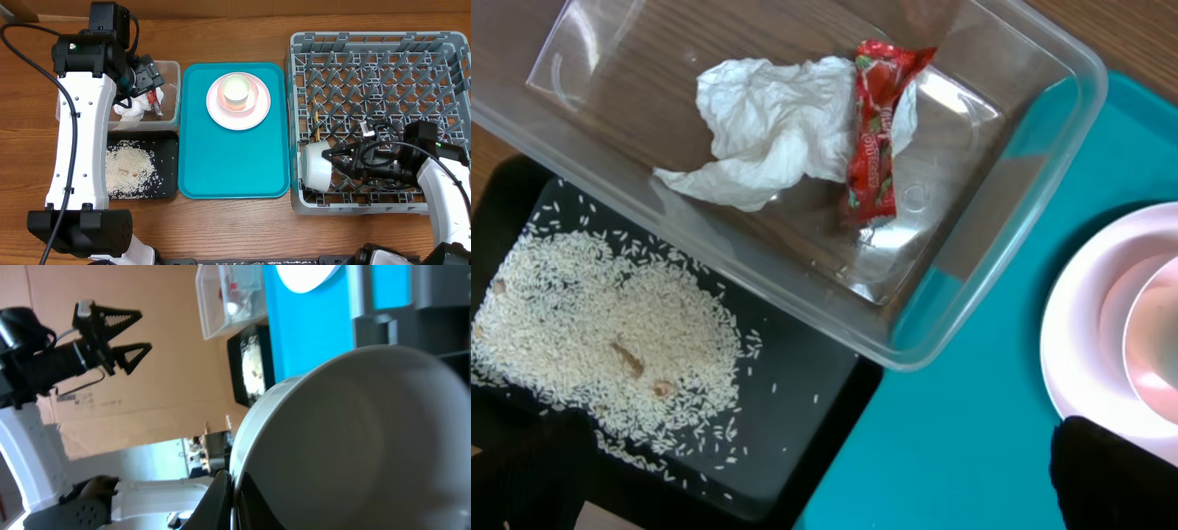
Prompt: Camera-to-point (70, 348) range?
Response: roughly 39.2cm

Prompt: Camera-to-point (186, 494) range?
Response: roughly 47.4cm

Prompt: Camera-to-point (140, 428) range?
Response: roughly 100.1cm

